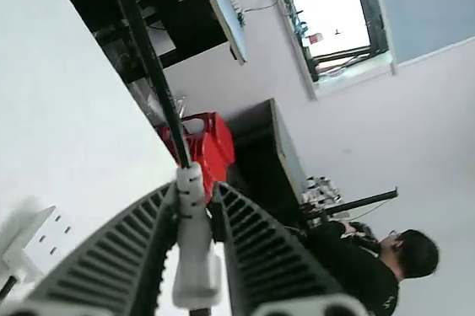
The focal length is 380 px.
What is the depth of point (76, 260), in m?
0.087
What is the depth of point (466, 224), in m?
2.442
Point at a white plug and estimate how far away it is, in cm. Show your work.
Position in the image: (38, 249)
Opposite edges: (11, 274), (66, 219)
Span in pixels = √((66 − 11)² + (274 − 219)²) = 78 px
Actual span ≈ 5.7 cm
Depth = focal length × actual span ÷ span in pixels = 380 × 5.7 ÷ 78 = 27.8 cm
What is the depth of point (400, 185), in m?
2.494
